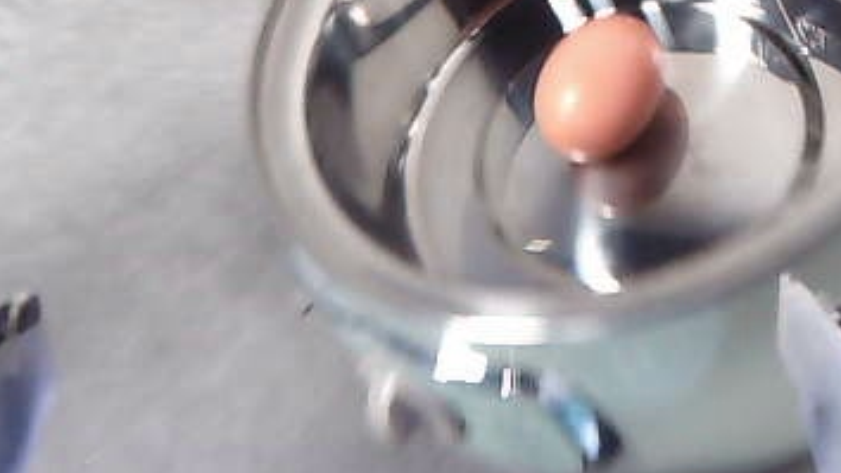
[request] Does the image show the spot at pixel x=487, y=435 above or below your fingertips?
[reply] below
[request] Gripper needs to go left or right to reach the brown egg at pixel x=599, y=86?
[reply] right
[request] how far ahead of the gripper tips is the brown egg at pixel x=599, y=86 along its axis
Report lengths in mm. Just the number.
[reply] 241
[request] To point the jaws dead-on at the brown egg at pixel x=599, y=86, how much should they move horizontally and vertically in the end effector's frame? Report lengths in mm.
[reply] right 62 / down 54
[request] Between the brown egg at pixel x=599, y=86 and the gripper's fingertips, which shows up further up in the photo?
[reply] the brown egg at pixel x=599, y=86
